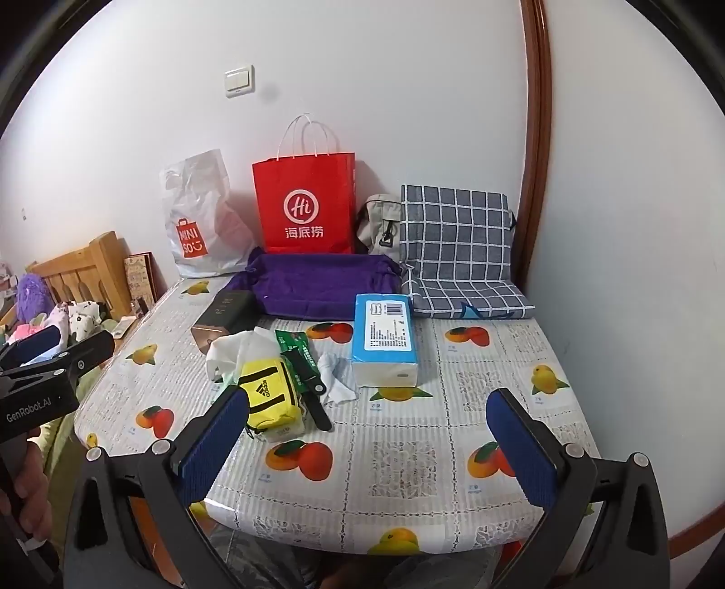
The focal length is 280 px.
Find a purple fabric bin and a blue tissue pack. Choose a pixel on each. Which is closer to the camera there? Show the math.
Purple fabric bin: pixel (316, 287), depth ≈ 60.3 cm
Blue tissue pack: pixel (384, 338), depth ≈ 39.1 cm
Compare the depths: 39.1 < 60.3
Answer: blue tissue pack
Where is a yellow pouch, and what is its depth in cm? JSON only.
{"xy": [265, 381], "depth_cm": 33.7}
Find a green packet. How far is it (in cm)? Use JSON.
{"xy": [288, 340], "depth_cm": 43.8}
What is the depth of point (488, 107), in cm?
54.6
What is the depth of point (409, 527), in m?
0.23
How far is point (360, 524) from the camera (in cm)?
23.1
